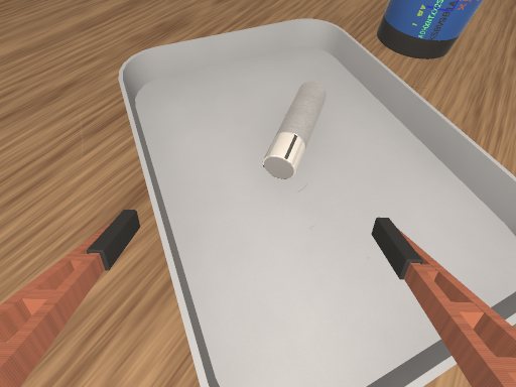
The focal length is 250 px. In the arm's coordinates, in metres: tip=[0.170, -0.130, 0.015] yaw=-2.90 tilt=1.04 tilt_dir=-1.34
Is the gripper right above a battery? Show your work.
Battery: pixel (294, 131)
Spot straight below the gripper: (255, 236)
Error right in the image ~ 0.019 m
Error up in the image ~ 0.051 m
Image right, in the arm's axes = (cos(yaw), sin(yaw)) = (cos(-2.90), sin(-2.90)) = (-0.971, -0.239)
Image up, in the arm's axes = (-sin(yaw), cos(yaw)) = (0.239, -0.971)
Move = error right * image right + error up * image up = 0.019 * (-0.971, -0.239) + 0.051 * (0.239, -0.971) = (-0.006, -0.054) m
Target = tip + move = (0.170, -0.130) + (-0.006, -0.054) = (0.164, -0.184) m
Distance to move = sqrt((-0.006)**2 + (-0.054)**2) = 0.054 m
Lined up (within 0.02 m)? 0.054 >= 0.02, so no
